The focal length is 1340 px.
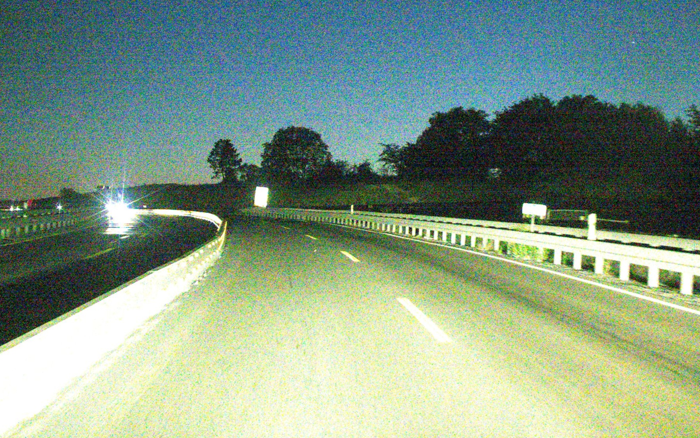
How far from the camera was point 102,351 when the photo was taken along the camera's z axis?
38.8 ft

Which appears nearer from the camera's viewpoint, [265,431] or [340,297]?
[265,431]

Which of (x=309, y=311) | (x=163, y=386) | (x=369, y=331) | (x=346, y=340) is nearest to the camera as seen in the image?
(x=163, y=386)

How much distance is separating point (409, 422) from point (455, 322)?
7.13 m

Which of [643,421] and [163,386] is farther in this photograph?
[163,386]

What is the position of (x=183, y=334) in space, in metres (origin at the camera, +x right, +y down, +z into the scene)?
(-1.78, 1.23, 14.39)

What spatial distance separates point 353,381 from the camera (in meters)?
10.9

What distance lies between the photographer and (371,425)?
29.2ft

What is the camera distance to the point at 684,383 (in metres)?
11.1

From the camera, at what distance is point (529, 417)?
932 centimetres

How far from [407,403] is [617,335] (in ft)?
18.3

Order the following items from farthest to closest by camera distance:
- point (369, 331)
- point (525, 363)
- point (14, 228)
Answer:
1. point (14, 228)
2. point (369, 331)
3. point (525, 363)

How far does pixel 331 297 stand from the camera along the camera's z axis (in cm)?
1970

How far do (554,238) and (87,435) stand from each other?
2439 centimetres

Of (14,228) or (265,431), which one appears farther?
(14,228)

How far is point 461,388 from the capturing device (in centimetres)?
1065

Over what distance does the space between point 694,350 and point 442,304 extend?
18.6 ft

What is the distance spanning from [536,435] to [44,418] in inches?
129

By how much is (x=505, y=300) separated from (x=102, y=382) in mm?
9717

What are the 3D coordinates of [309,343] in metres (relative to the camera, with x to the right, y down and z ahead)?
(-0.41, 1.26, 13.65)

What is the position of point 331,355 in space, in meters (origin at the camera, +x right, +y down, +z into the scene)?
(-0.18, 1.28, 12.70)

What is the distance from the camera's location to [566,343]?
1394 cm

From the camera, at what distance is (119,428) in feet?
28.6
